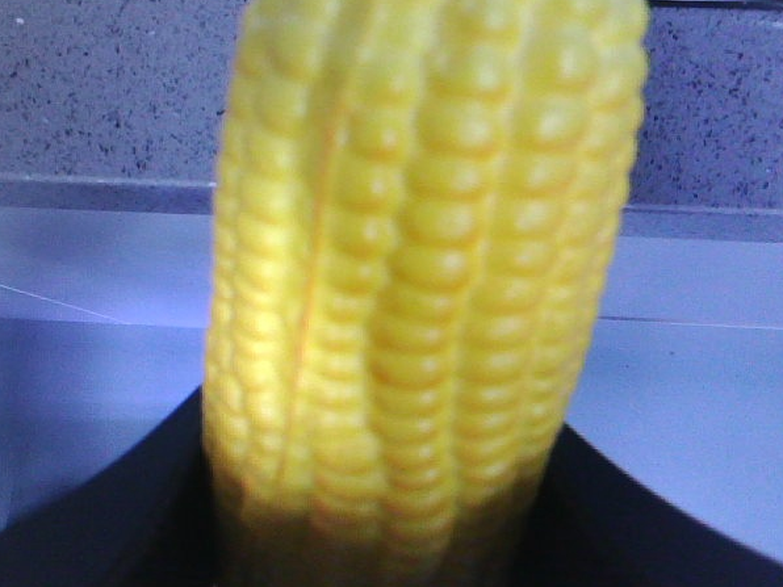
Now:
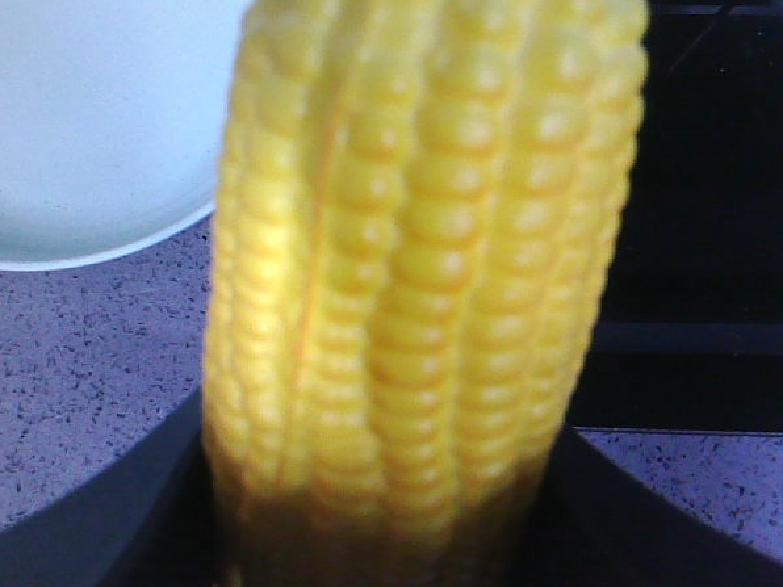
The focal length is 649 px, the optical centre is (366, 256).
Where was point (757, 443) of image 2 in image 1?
[755, 19]
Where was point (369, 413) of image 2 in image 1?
moved
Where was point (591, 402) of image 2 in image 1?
out of view
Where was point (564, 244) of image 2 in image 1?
moved
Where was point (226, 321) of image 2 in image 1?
moved
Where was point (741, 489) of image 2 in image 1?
[741, 55]
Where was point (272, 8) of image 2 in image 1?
moved
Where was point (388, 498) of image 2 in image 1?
moved
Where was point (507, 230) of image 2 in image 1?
moved
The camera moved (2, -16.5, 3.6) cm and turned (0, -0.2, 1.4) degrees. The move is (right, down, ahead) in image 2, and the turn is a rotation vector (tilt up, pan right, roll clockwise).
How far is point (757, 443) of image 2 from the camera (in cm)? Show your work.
Same point in image 1: (755, 19)
Lens distortion: small
Corrected for the turn = (755, 19) rotated by (0, 0.2, -1.4) degrees = (752, 9)
Parallax in y = 9 − 443 = -434 px
Pixels from centre = 9 − 256 = -247 px
Depth = (focal length × move down − pixels from centre × move ahead) ÷ parallax = (649 × (-16.5) − (-247) × 3.6) ÷ (-434) = (-10708.5 − (-889.2)) ÷ (-434) = -9819.3 ÷ (-434) = 22.6 cm
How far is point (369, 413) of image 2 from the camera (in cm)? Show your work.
Same point in image 1: it moved, so can't triangulate
Estimated depth ≈ 7.2 cm
